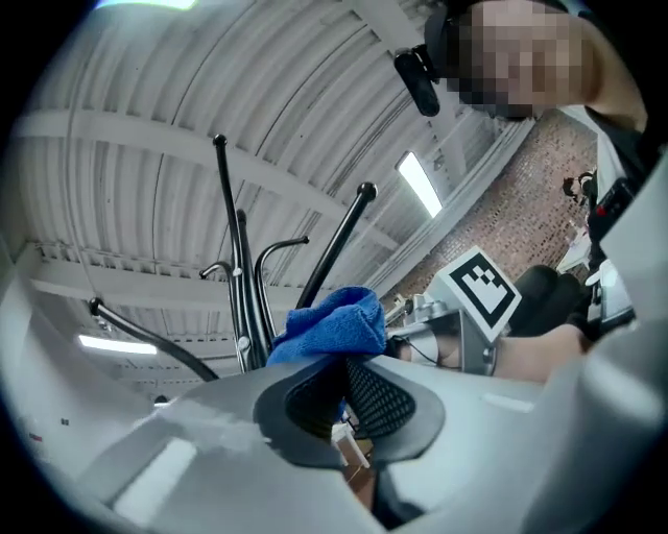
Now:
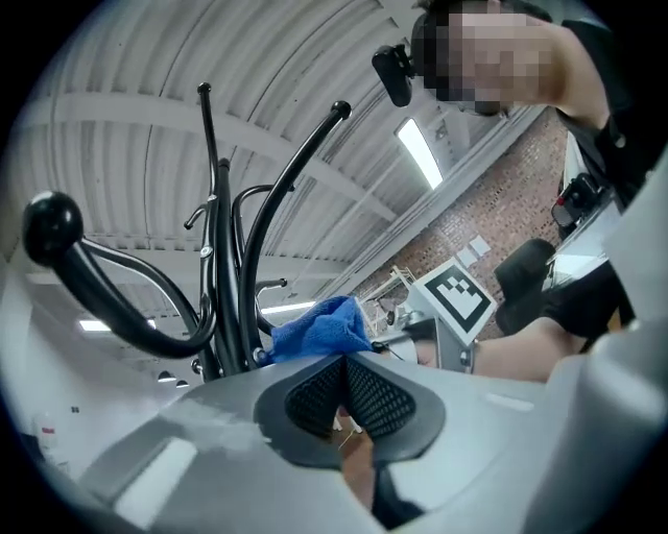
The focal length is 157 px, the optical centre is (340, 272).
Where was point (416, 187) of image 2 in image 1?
[417, 216]
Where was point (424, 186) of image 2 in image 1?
[424, 214]
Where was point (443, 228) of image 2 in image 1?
[444, 254]
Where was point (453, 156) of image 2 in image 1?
[450, 183]
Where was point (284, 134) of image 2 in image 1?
[290, 168]
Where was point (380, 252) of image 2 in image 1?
[383, 280]
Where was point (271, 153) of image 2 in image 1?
[278, 189]
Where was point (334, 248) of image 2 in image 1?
[338, 277]
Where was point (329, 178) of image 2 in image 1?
[333, 212]
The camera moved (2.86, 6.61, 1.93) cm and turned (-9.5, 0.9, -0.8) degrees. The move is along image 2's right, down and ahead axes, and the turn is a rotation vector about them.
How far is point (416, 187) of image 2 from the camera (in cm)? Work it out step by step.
In image 1: (417, 216)
Lens distortion: too large to triangulate
Estimated depth ≈ 252.5 cm
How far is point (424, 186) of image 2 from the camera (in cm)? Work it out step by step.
In image 1: (424, 214)
Lens distortion: too large to triangulate
Estimated depth ≈ 256.4 cm
